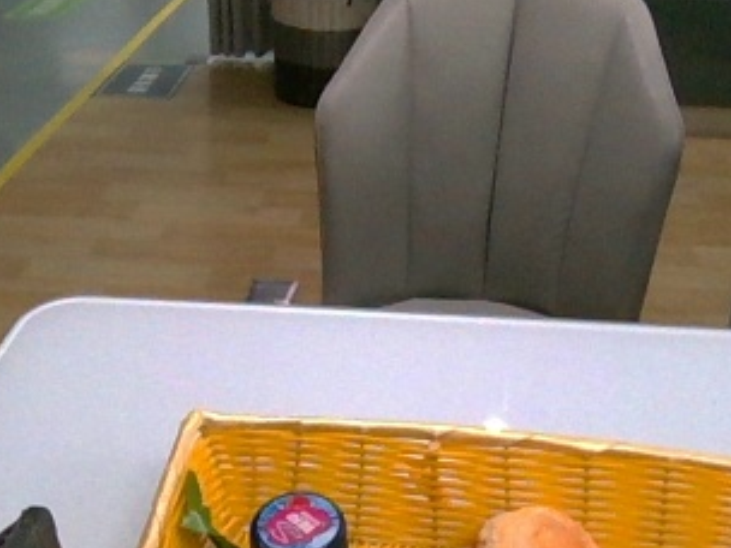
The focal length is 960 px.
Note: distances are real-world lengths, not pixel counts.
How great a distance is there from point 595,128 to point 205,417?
2.074ft

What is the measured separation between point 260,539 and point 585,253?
70.1 centimetres

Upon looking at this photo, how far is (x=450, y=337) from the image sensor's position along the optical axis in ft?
2.638

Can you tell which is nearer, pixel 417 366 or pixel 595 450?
pixel 595 450

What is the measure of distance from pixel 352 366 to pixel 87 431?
208mm

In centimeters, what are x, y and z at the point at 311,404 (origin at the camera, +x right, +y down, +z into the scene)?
(-4.0, 9.7, 70.4)

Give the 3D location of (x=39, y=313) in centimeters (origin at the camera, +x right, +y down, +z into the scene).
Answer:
(-28.1, 3.4, 82.1)

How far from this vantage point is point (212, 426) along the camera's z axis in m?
0.547

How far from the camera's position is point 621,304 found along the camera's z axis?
41.52 inches

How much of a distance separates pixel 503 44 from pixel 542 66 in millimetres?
47

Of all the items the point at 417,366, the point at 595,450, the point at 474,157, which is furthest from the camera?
the point at 474,157

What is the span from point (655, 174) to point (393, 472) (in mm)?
581

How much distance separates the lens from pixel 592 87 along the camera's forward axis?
3.384ft

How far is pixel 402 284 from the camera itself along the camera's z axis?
1.124m

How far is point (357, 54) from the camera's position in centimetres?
108.6

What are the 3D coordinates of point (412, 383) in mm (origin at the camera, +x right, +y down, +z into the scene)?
(36, 84, 735)

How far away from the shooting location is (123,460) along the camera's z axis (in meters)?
0.641

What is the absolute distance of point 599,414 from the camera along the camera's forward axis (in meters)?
0.695

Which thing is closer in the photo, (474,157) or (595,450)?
(595,450)

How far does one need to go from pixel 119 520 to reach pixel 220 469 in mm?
89

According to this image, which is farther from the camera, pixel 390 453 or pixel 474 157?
pixel 474 157

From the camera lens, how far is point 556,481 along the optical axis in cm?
54.0

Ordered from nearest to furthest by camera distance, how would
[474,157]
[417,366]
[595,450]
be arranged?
[595,450] < [417,366] < [474,157]
